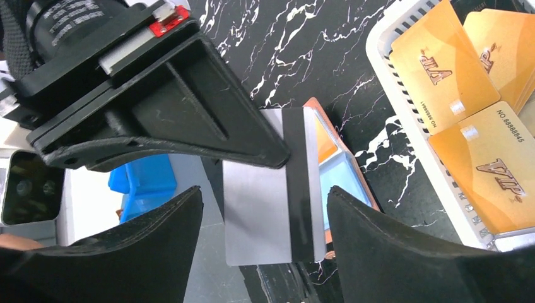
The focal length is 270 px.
(1) in the photo, which way should the gripper shift sideways to get out of the way of the white slotted basket at pixel (404, 20)?
Solution: left
(2) Relative to where the thin credit card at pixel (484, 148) is in the frame, is the white slotted basket at pixel (404, 20) up or down?
Solution: up
(3) If the gripper moves 3 inches straight forward, do its fingertips overshoot the position level with the white slotted basket at pixel (404, 20)? Return a boolean.
Solution: false
(4) To narrow the gripper's gap from the thin credit card, is a move to the left or to the right needed?
Solution: right
